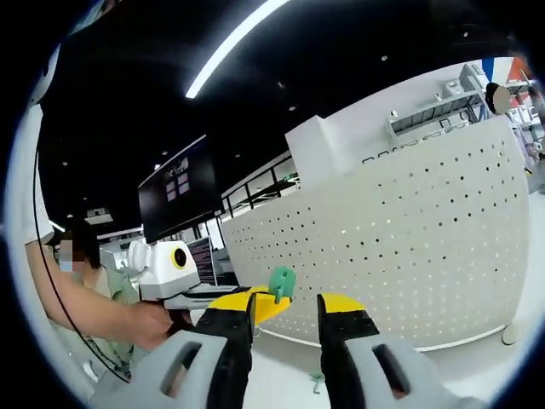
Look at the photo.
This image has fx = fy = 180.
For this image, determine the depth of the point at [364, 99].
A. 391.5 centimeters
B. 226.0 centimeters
B
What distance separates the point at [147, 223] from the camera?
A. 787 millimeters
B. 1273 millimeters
A
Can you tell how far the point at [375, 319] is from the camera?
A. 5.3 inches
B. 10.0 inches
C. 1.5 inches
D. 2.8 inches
B
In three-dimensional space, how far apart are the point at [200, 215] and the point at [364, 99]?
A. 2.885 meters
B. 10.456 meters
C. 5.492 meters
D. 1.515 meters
A
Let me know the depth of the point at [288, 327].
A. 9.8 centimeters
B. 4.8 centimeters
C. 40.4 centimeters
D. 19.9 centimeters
C
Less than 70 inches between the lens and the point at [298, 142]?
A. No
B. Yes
A
